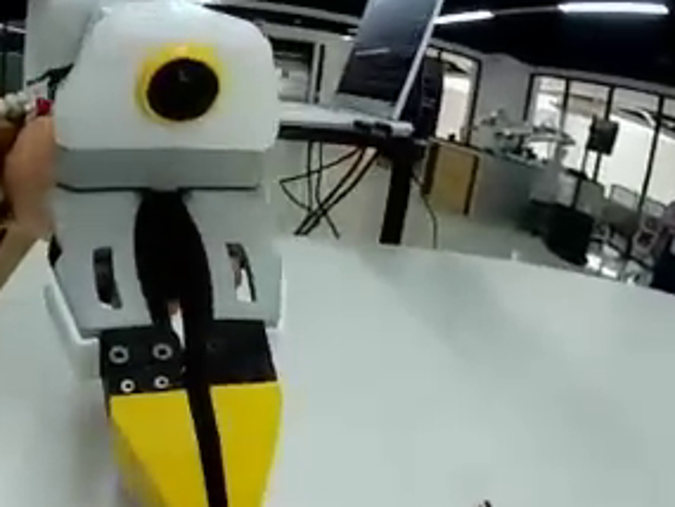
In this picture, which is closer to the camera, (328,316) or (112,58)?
(112,58)

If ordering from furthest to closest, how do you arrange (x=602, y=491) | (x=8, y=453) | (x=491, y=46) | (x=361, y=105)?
(x=491, y=46) → (x=361, y=105) → (x=602, y=491) → (x=8, y=453)

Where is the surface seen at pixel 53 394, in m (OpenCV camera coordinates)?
(-0.154, 0.074, 0.234)

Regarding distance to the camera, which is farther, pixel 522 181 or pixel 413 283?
pixel 522 181

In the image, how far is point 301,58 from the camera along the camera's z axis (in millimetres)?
5661

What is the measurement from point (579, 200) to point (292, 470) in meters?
5.52

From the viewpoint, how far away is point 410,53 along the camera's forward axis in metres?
0.59

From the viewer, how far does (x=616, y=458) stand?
290mm

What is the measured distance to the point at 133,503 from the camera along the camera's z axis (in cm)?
17.8

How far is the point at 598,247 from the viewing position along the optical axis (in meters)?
4.94

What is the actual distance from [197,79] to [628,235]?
5657mm

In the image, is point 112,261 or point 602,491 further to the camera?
point 602,491

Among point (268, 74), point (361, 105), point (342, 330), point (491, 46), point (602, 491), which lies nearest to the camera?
point (268, 74)

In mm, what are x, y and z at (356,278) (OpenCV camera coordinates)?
(19, 24, 505)

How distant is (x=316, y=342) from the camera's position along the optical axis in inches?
13.95

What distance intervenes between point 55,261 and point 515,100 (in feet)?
22.21

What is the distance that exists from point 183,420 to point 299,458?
0.429ft

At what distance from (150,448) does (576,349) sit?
45.1 cm

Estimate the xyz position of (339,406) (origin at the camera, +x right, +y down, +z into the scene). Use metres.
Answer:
(0.003, 0.089, 0.285)

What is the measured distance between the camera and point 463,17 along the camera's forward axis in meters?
5.50

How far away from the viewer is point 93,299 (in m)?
0.14

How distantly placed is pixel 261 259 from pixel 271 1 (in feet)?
20.64

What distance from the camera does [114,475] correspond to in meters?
0.19
